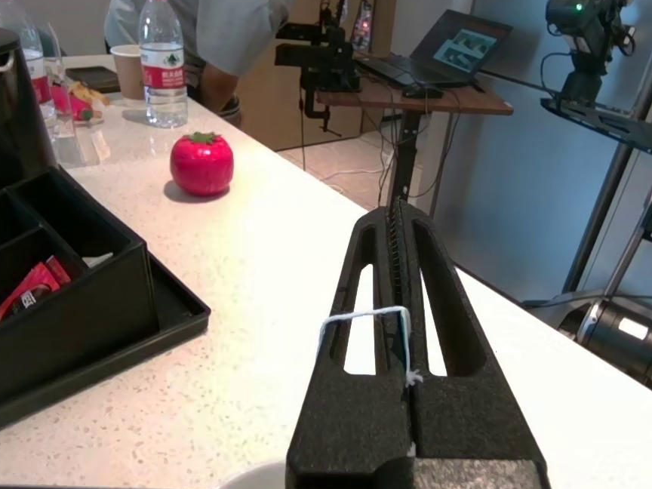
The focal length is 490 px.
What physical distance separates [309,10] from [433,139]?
4.212ft

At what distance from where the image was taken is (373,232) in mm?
113

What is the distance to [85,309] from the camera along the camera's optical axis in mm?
326

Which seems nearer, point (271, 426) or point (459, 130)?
point (271, 426)

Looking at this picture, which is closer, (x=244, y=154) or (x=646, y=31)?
(x=244, y=154)

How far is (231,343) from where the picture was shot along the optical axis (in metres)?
0.385

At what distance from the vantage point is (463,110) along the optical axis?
117.6 centimetres

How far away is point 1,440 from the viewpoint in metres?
0.307

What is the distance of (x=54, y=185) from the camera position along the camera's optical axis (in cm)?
42.5

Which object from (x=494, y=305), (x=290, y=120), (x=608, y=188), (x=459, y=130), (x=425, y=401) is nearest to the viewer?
(x=425, y=401)

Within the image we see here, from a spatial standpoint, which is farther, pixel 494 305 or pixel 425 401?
pixel 494 305

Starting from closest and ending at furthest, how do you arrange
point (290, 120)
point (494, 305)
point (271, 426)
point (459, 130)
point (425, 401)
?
point (425, 401)
point (271, 426)
point (494, 305)
point (459, 130)
point (290, 120)

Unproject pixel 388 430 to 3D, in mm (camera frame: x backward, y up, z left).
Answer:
(-69, -27, -9)

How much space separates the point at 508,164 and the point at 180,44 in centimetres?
114.3

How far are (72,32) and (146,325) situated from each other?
196.5cm

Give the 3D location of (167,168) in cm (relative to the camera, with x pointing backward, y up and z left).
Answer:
(-66.3, 10.3, 21.3)

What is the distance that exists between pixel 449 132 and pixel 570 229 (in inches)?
21.65

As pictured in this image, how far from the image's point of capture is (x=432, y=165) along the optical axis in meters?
1.840

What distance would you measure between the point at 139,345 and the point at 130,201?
270 millimetres

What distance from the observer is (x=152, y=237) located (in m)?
0.513

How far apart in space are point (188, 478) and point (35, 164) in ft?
1.047

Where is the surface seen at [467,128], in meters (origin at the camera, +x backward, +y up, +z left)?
(-1.656, 0.406, -0.493)

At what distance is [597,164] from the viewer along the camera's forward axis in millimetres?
1315
